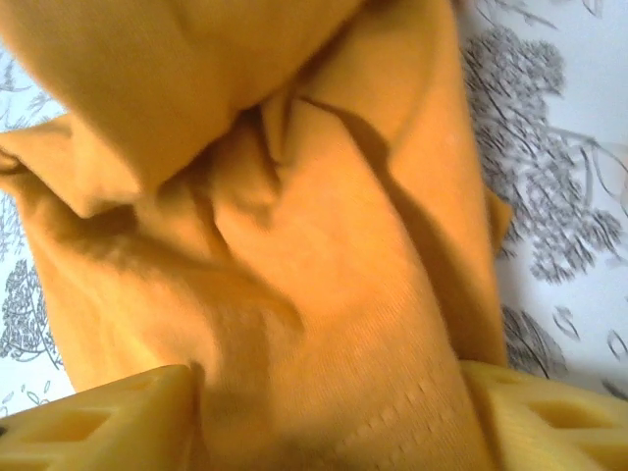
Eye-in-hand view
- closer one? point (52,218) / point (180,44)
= point (180,44)
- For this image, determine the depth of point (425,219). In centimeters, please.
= 9.2
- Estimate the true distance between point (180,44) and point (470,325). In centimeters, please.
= 9.0
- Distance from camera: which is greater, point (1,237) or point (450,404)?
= point (1,237)
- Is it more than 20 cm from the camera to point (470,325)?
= no
